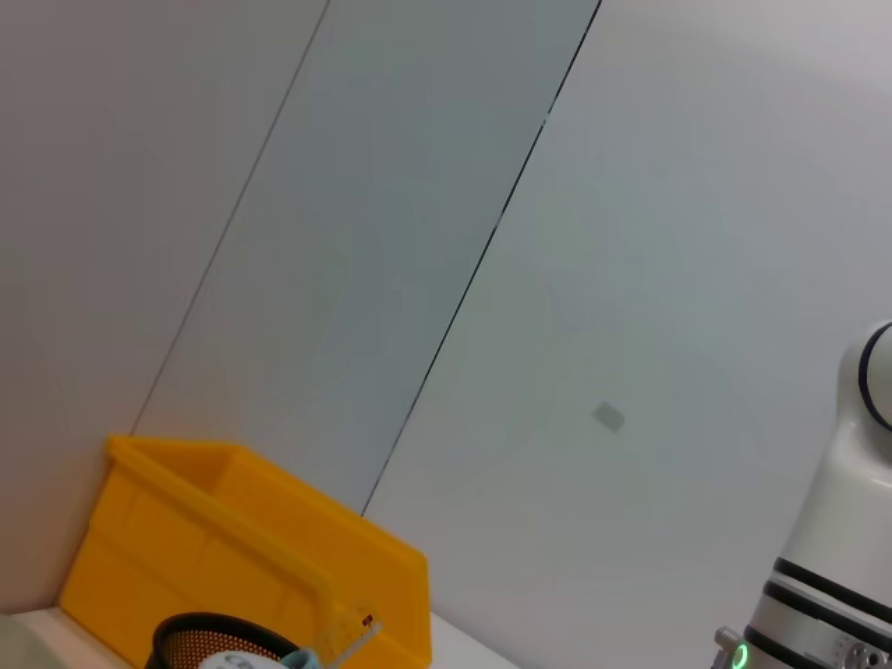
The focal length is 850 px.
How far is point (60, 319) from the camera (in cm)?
47.0
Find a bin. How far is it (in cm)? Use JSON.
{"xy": [239, 559], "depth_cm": 50.0}
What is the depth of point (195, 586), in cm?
51.1
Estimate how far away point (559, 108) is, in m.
0.927
